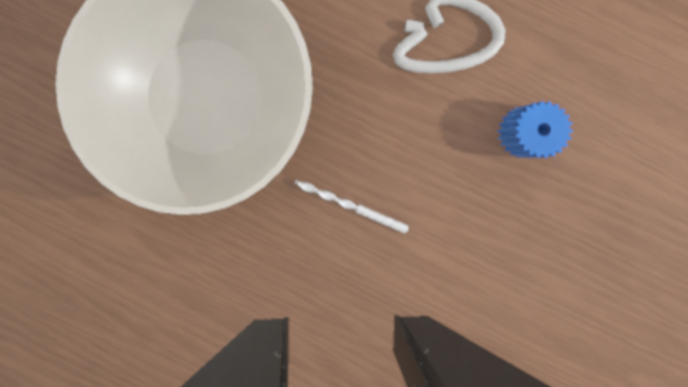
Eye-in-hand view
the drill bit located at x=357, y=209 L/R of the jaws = right
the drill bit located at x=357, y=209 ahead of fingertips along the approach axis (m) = 0.13
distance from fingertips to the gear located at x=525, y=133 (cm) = 16
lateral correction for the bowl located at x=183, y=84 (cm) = left 7
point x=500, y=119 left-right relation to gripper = right
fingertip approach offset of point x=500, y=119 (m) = 0.14
